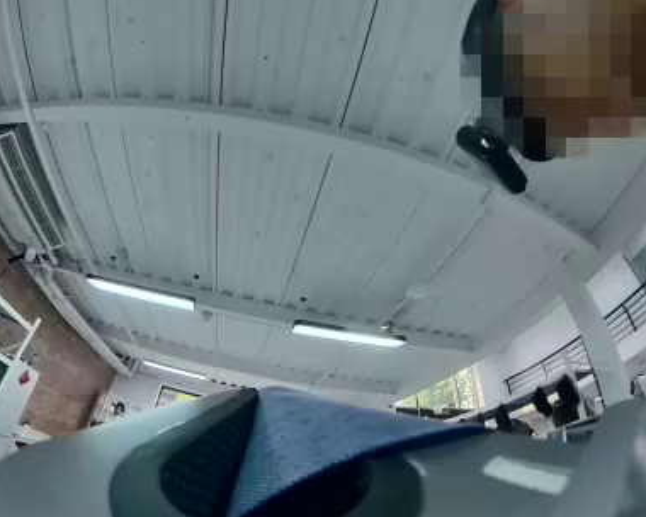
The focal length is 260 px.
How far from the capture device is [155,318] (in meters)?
3.334

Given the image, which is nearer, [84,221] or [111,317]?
[84,221]

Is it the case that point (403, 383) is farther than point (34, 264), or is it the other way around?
point (403, 383)

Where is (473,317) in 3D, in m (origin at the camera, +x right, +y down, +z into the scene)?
(1.937, 0.718, 3.167)

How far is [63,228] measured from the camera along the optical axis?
6.168 feet

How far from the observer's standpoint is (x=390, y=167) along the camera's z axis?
5.039ft

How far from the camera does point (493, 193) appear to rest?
163.3 cm

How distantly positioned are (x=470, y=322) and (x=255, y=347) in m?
3.092

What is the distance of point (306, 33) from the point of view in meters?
1.153

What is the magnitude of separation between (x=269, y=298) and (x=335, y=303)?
75.0cm

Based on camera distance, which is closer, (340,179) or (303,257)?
(340,179)

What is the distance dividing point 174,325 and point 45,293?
6.717 ft

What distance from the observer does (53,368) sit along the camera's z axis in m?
2.524

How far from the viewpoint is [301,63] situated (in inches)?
49.91

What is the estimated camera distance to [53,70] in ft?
3.086

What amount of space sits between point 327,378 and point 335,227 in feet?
11.637

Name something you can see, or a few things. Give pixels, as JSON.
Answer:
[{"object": "cloth", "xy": [310, 454]}]

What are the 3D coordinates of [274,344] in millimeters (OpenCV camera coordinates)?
(-701, 1304, 3730)
